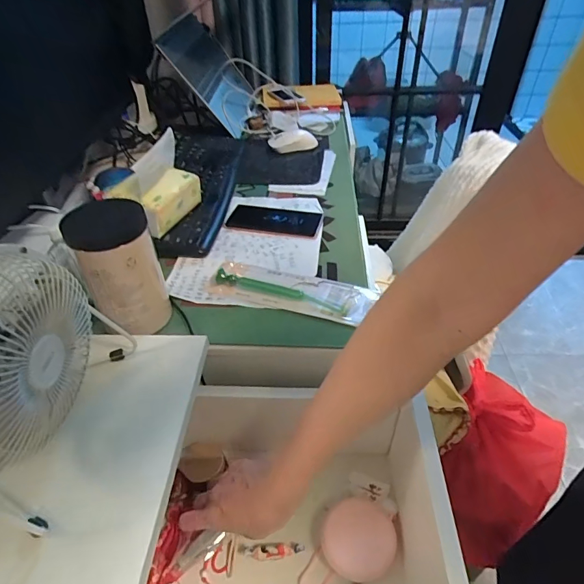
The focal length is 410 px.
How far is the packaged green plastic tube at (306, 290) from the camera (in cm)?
54.3
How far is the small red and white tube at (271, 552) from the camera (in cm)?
44.9
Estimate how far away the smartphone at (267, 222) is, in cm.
68.5
